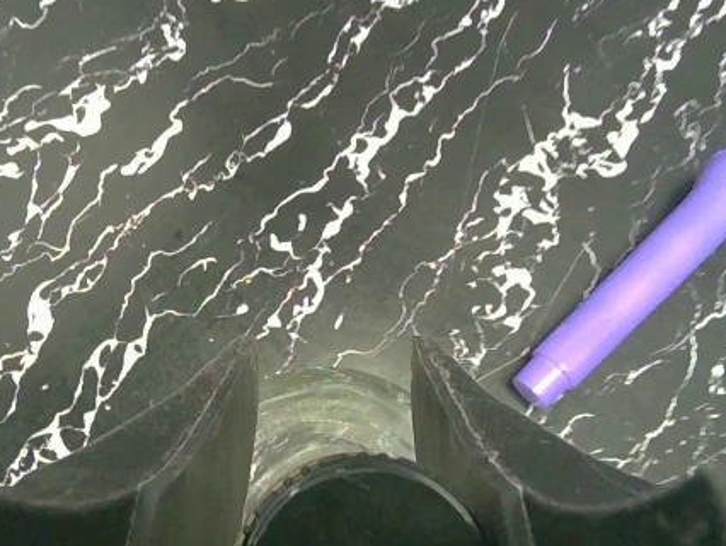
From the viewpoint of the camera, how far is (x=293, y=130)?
451 mm

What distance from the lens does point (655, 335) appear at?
42.4 centimetres

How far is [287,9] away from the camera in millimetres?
482

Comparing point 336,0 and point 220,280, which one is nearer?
point 220,280

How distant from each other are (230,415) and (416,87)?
1.313 feet

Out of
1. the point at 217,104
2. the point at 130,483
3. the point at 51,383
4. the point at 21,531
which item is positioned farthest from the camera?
the point at 217,104

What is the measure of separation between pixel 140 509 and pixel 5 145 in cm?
43.8

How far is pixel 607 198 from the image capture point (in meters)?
0.453

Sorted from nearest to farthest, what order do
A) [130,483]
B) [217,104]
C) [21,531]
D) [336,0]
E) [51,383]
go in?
1. [21,531]
2. [130,483]
3. [51,383]
4. [217,104]
5. [336,0]

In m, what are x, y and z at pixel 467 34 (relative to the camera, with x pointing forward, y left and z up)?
(0.487, -0.076, 0.173)

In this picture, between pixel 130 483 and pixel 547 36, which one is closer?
pixel 130 483

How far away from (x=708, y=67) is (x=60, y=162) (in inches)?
18.25

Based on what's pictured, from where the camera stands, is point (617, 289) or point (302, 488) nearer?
point (302, 488)

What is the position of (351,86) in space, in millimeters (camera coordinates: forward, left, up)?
(465, 8, 130)

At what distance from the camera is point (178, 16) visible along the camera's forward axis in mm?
473

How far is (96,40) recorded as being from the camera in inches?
18.15

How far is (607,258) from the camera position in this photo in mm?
438

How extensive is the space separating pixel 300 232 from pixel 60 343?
0.160m

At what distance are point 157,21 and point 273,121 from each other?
0.117 meters

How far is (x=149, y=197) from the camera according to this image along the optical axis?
427 millimetres

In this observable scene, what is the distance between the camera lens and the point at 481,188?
44.8 cm

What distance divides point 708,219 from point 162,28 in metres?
0.385

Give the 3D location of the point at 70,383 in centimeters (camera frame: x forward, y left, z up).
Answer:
(38.6, 17.1, -6.4)
